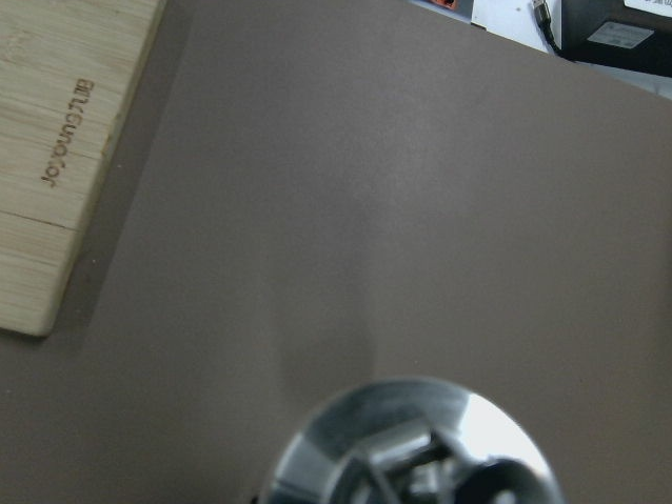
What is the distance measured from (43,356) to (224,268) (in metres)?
0.117

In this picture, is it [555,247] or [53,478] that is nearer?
[53,478]

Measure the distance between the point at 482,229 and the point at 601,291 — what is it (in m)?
0.099

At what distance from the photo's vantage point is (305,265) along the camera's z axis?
0.322 m

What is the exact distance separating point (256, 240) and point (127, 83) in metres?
0.126

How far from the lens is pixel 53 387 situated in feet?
0.944

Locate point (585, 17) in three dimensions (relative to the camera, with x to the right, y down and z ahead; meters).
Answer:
(0.238, -0.225, 0.463)

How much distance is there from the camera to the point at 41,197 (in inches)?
11.25

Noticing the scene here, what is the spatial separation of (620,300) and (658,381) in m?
0.063

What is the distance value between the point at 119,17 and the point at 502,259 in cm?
30.1

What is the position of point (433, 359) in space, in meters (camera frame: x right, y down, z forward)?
(0.065, 0.072, 0.326)

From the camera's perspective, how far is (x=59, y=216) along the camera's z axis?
0.286m

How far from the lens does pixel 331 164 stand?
335mm

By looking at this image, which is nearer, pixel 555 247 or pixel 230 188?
pixel 230 188

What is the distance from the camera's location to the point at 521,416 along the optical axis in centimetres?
32.9

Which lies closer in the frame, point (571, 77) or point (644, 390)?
point (644, 390)

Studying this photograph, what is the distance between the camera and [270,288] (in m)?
0.316

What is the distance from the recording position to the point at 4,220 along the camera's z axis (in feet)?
0.922

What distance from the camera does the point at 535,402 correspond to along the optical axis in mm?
332

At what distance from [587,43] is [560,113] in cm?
15.5

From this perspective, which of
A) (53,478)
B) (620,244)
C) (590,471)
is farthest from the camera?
(620,244)

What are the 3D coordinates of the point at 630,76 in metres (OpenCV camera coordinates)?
(0.304, -0.182, 0.499)

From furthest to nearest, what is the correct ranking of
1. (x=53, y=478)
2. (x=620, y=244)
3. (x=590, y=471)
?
(x=620, y=244)
(x=590, y=471)
(x=53, y=478)
